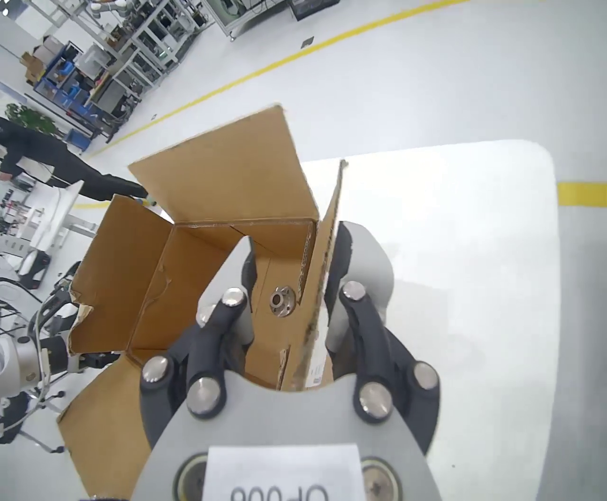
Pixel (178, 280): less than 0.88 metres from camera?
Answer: Yep.
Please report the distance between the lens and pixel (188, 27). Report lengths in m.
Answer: 3.879 metres.
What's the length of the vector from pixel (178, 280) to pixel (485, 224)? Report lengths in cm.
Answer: 50.8 centimetres.
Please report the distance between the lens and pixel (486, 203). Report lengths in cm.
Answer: 31.7 centimetres.
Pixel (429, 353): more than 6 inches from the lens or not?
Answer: Yep.
